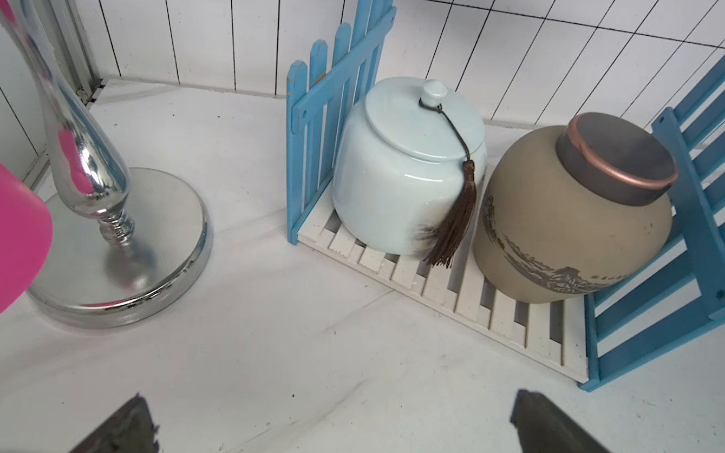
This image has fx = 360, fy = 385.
Check which of the point at (133, 375) and the point at (118, 106) is farther from the camera. Format: JSON Answer: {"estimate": "point at (118, 106)"}
quick check: the point at (439, 437) or the point at (549, 437) closer to cam? Format: JSON Answer: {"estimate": "point at (549, 437)"}
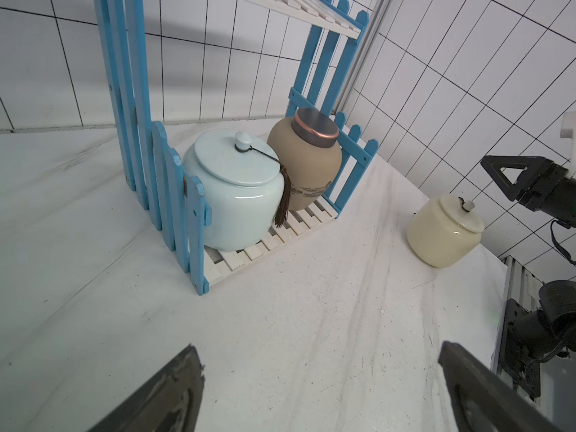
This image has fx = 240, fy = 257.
Check which of the point at (567, 329) and the point at (391, 48) is farther from the camera. Format: JSON Answer: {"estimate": "point at (391, 48)"}
quick check: the point at (440, 16) or the point at (526, 338) closer to cam? Format: JSON Answer: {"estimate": "point at (526, 338)"}
